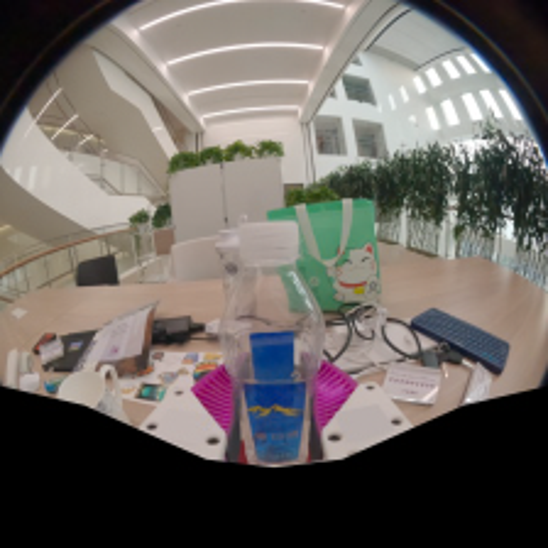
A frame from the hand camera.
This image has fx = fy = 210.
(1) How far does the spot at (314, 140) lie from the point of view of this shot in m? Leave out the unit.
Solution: 5.27
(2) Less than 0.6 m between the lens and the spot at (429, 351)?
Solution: Yes
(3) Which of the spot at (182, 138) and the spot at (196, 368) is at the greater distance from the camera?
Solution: spot at (182, 138)
